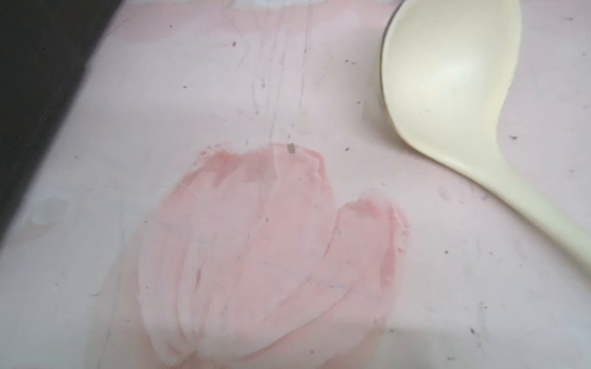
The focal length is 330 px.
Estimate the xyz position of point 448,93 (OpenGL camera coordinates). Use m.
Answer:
(0.073, 0.040, -0.159)

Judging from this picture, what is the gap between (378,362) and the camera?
0.11 meters

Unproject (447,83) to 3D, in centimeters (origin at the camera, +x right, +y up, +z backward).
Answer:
(7.2, 4.4, -15.8)

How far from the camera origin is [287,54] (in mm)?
203

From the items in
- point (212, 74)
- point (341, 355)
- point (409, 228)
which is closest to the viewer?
point (341, 355)

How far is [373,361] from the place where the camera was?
111mm

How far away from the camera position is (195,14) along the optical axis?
9.09 inches

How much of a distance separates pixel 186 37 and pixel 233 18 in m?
0.03

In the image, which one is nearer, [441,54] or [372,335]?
[372,335]

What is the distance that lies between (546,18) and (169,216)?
240mm

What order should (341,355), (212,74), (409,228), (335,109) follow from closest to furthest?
1. (341,355)
2. (409,228)
3. (335,109)
4. (212,74)

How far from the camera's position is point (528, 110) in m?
0.17

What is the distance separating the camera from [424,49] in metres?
0.15

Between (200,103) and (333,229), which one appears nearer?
(333,229)

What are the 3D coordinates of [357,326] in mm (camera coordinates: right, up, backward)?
(23, -50, -118)

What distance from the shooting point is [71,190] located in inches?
6.40

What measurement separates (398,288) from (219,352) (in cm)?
7.1

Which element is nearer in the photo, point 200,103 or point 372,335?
point 372,335

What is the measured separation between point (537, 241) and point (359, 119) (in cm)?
9.4

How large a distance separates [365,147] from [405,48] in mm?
43

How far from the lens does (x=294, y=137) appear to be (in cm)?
16.9

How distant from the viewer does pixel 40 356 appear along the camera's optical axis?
0.12 m

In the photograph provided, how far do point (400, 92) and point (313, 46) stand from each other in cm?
7.6
